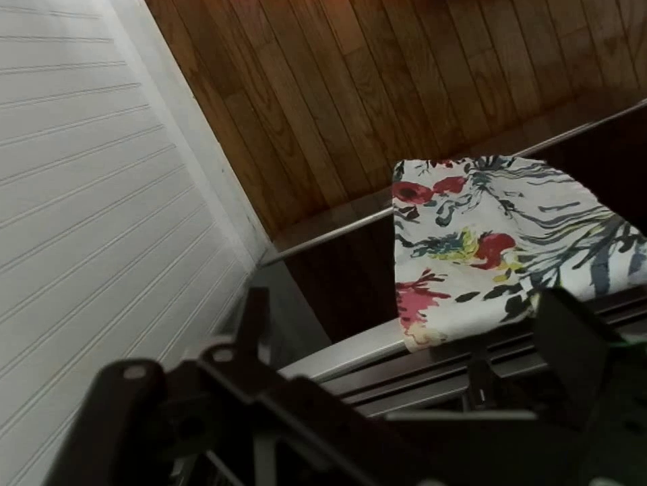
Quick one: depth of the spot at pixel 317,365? The range from the camera to the spot at pixel 317,365 is 0.447 m.
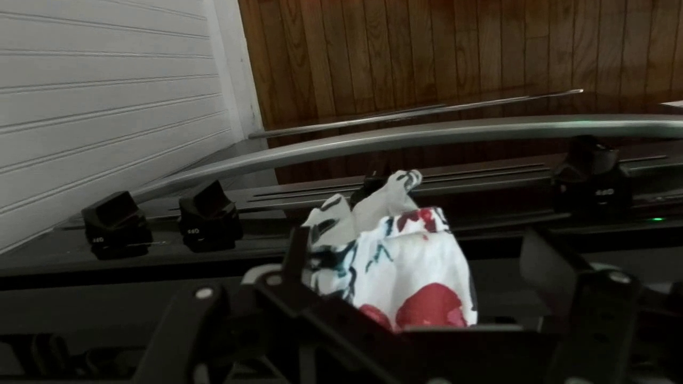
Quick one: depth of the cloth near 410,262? The range from the camera to the cloth near 410,262 is 0.197 m.
